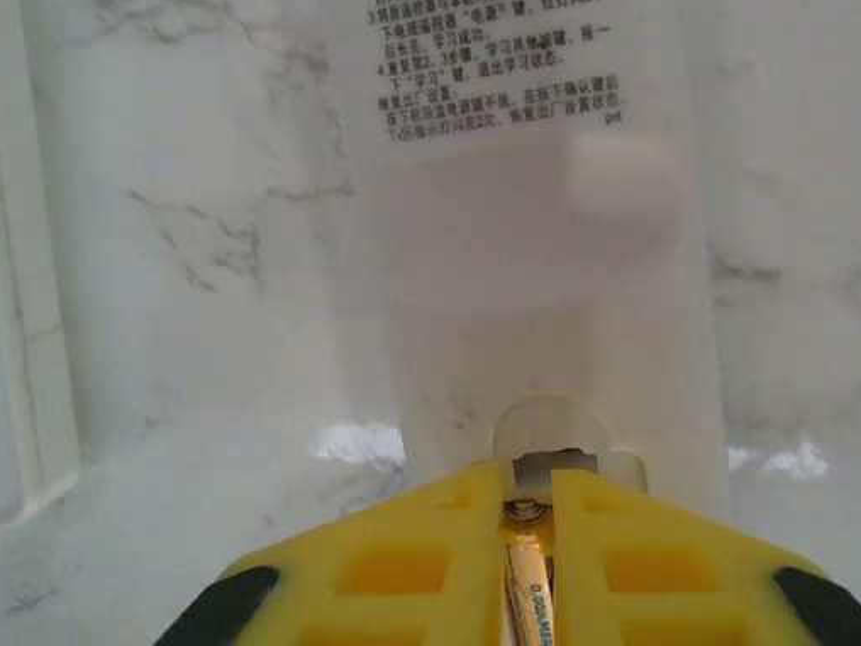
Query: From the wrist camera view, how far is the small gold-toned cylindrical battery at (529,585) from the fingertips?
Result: The small gold-toned cylindrical battery at (529,585) is 15 mm away.
